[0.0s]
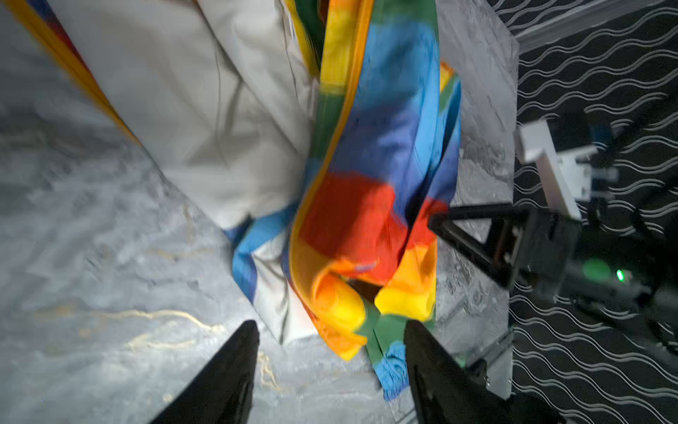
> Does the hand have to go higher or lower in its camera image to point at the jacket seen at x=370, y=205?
up
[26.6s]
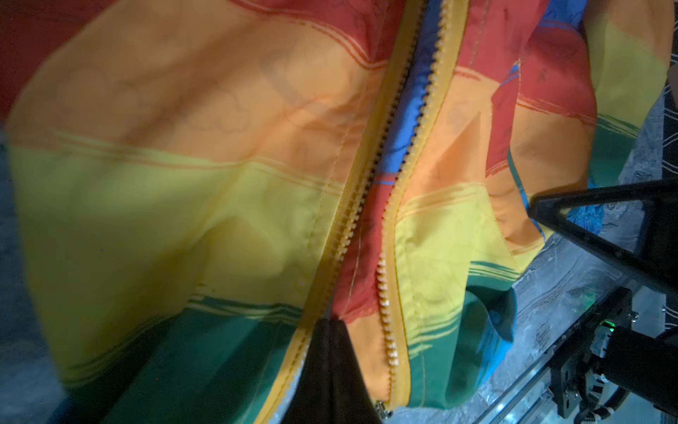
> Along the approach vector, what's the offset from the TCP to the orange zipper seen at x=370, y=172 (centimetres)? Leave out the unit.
3.1
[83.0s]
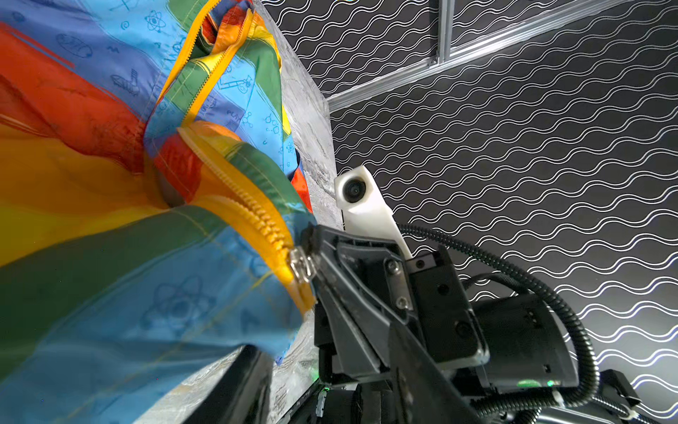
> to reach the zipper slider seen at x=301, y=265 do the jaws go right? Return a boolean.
false
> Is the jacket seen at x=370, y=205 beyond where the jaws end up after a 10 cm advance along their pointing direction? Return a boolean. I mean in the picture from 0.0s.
false
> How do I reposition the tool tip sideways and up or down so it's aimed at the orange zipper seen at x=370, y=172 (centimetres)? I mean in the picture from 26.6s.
right by 1.6, then up by 5.3
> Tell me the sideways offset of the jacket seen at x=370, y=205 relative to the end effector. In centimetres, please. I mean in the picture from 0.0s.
right by 2.6
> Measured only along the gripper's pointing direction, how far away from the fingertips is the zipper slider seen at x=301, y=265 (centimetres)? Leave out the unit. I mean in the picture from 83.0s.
1.7
